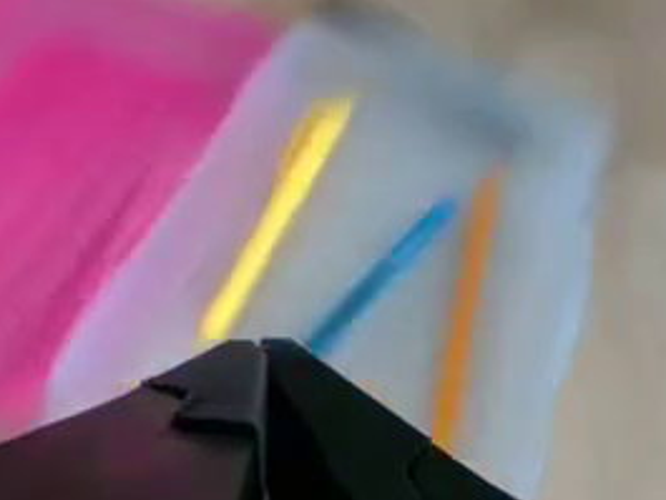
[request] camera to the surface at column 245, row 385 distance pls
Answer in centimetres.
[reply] Estimated at 8.9 centimetres.
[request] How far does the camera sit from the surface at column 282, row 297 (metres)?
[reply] Roughly 0.304 metres.
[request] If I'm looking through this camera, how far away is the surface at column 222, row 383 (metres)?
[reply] It's 0.089 metres away.
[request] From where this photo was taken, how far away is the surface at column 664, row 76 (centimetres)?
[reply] It's roughly 44.2 centimetres from the lens.
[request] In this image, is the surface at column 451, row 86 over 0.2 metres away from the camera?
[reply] yes
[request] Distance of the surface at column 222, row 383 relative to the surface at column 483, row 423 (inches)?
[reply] Around 8.3 inches.
